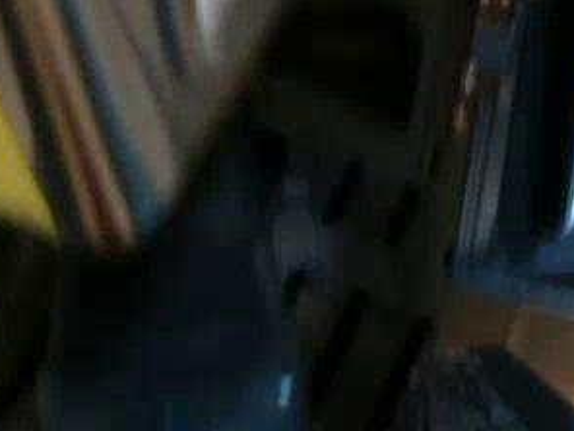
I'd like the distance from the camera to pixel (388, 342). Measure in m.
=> 0.272 m
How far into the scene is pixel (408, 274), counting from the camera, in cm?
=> 28.2 cm
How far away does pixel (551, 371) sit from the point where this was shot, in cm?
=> 27.8 cm
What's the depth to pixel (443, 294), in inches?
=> 11.0 in
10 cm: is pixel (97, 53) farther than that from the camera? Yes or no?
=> no
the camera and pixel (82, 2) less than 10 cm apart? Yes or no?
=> yes
